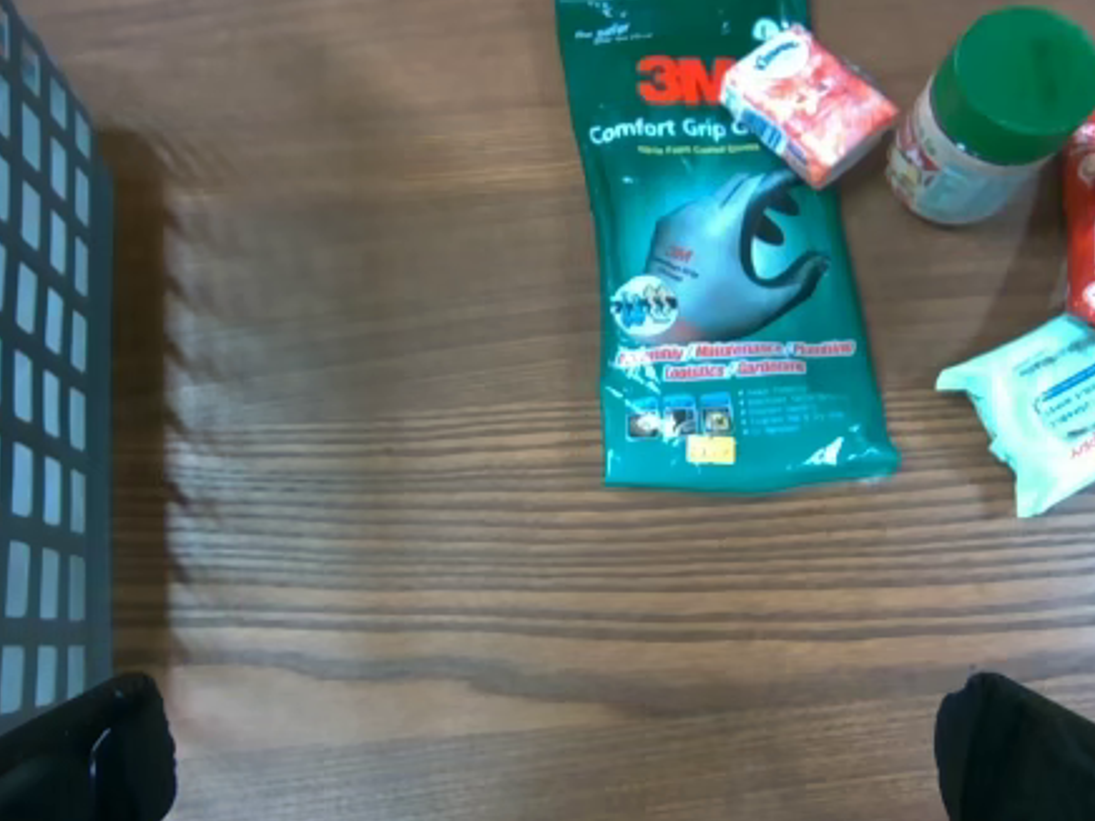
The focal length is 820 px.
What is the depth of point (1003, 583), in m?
0.379
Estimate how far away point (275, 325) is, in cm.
41.5
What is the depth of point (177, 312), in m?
0.417
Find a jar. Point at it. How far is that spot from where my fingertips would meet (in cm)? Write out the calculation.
Where the fingertips would meet: at (560, 717), depth ≈ 9.5 cm
Jar: at (1013, 89), depth ≈ 34.6 cm
Ahead = object depth - fingertip depth = 34.6 - 9.5 = 25.1 cm
Right of the fingertips ≈ 19.2 cm
Down from the fingertips ≈ -17.9 cm
Straight-line distance = √(ahead² + right² + down²) = √(25.1² + 19.2² + (-17.9)²) = 36.3 cm
